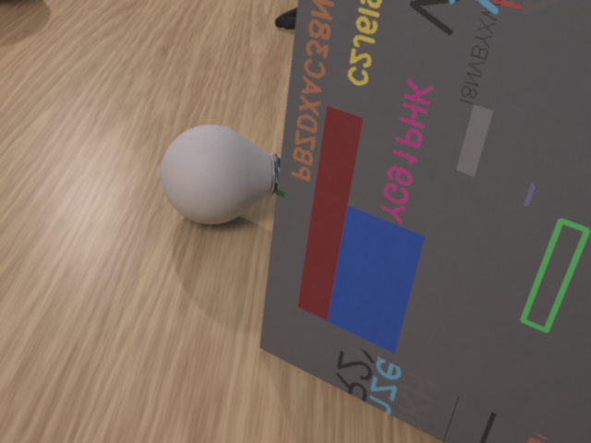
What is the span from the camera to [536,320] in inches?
5.52

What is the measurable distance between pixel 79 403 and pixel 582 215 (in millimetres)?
117

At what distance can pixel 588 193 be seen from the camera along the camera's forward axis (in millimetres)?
124

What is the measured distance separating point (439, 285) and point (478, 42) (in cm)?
5.1

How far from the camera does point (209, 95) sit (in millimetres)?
314

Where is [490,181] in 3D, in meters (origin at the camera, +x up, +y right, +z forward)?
(0.007, 0.036, 0.132)

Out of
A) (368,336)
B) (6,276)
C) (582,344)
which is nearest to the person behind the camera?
(582,344)

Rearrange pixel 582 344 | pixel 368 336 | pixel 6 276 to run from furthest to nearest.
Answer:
pixel 6 276 > pixel 368 336 > pixel 582 344

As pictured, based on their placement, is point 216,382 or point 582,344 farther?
point 216,382

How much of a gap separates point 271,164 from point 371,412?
86 millimetres

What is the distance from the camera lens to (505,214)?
13.3 centimetres

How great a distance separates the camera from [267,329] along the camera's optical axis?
182 millimetres

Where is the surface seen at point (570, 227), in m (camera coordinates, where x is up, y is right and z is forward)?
(-0.001, 0.049, 0.128)

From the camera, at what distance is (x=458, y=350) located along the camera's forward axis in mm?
153

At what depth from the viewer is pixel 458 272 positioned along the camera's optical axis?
5.69 inches

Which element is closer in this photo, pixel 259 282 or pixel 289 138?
pixel 289 138

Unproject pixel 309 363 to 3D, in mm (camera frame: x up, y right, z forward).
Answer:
(-36, 4, 179)

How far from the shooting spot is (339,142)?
0.145m

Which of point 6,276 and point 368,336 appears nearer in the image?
point 368,336

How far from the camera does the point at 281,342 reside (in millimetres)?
181

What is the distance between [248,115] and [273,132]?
0.017 meters

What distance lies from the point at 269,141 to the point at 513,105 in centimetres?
16.8
